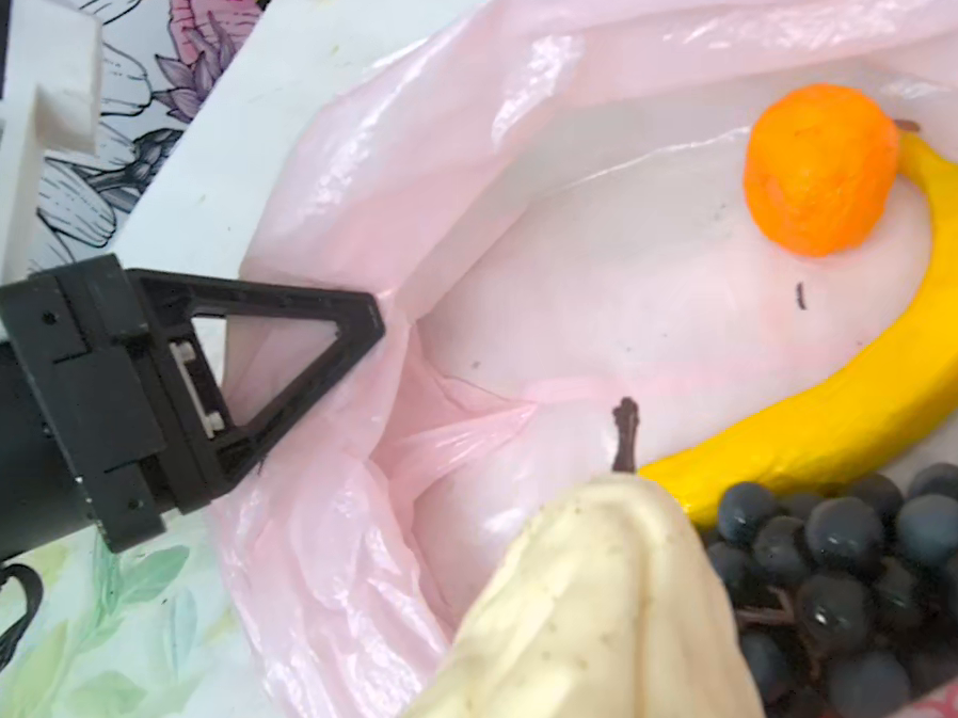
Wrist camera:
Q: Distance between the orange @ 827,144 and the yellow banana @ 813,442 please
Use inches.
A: 3.5 in
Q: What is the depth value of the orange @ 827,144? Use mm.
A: 229 mm
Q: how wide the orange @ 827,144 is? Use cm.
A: 4.9 cm
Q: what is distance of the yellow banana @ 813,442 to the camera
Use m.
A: 0.219 m
